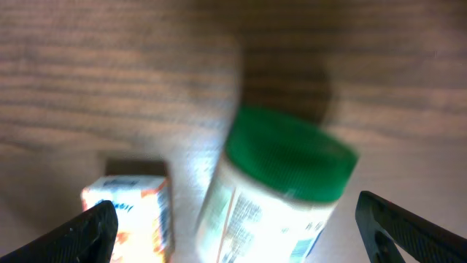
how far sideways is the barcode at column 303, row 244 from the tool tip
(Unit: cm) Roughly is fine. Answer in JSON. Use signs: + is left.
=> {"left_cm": -4}
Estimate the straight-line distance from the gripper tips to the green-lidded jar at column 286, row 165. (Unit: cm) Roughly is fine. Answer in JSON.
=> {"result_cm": 3}
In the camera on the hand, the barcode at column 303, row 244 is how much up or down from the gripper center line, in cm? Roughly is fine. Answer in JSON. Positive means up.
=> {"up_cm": -3}
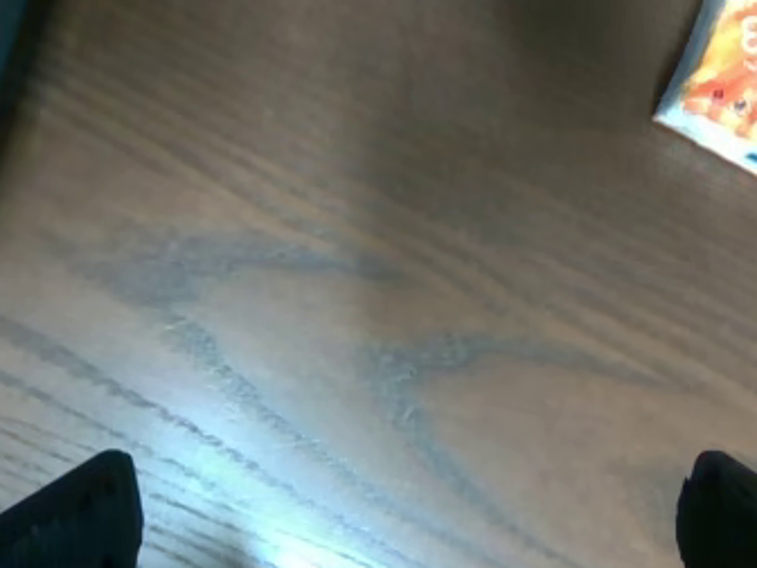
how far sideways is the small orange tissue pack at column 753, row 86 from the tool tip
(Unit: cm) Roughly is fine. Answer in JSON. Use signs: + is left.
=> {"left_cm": -12}
